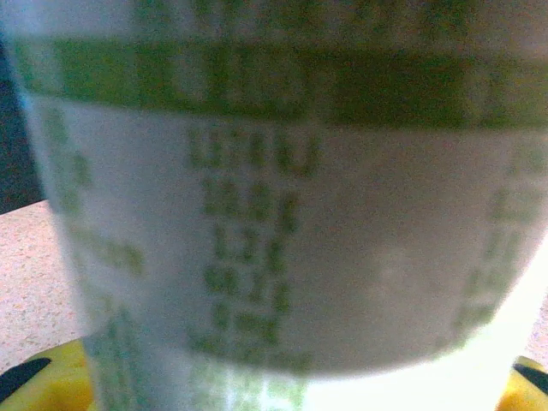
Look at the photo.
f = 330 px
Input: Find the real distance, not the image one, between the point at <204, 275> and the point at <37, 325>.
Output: about 33.8cm
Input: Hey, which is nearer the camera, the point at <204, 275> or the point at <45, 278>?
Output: the point at <204, 275>
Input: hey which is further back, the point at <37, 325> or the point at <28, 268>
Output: the point at <28, 268>
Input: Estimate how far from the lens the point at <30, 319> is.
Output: about 29.9cm
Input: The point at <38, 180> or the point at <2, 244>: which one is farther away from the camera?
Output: the point at <38, 180>
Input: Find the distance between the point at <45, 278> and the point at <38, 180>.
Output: about 18.2cm
